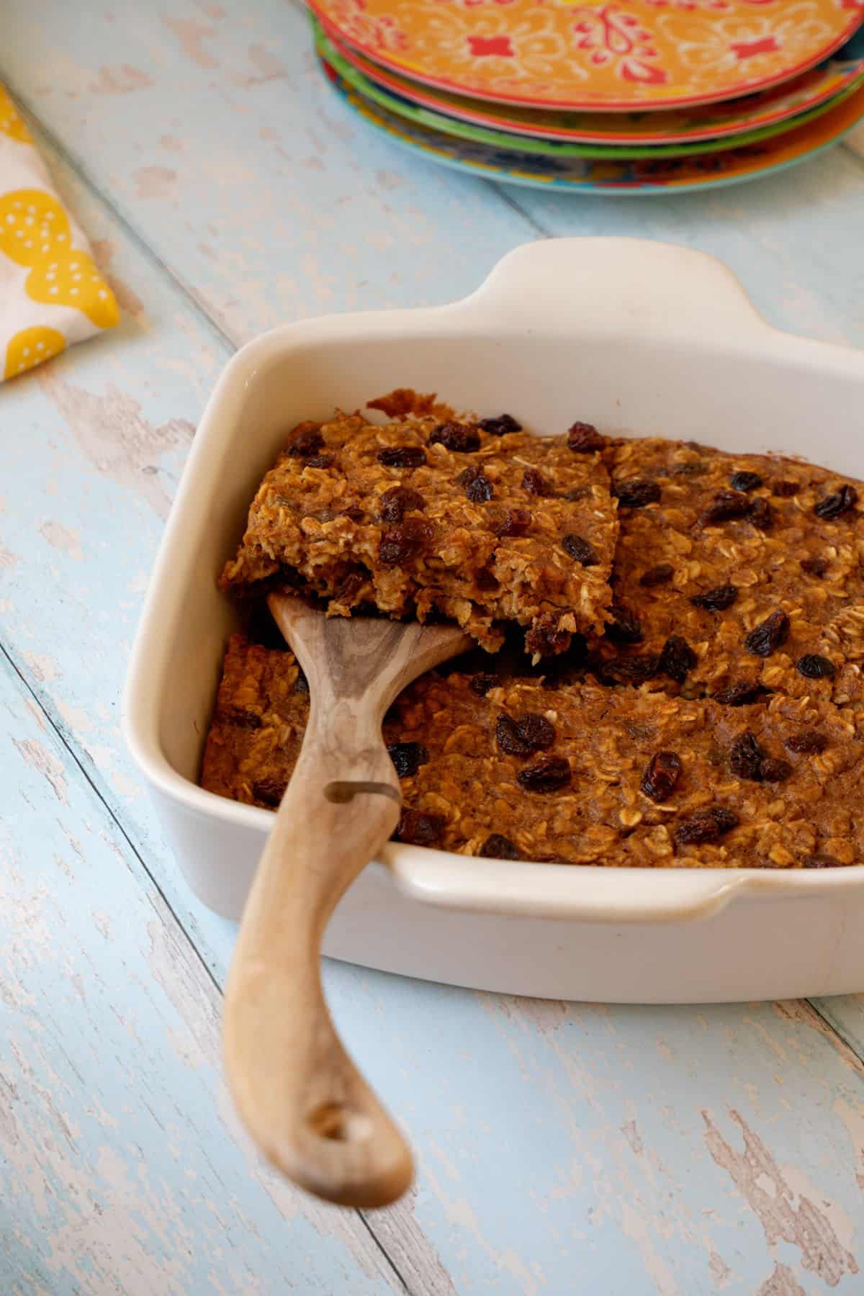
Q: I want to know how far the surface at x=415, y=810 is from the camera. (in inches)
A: 27.2
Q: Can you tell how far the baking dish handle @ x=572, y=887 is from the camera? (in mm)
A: 620
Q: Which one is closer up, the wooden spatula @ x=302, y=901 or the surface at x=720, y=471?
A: wooden spatula @ x=302, y=901
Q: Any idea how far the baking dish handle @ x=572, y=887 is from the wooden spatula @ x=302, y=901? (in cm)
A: 8.3
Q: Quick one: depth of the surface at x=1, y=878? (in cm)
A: 75.8
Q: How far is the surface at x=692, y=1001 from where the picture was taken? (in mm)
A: 698
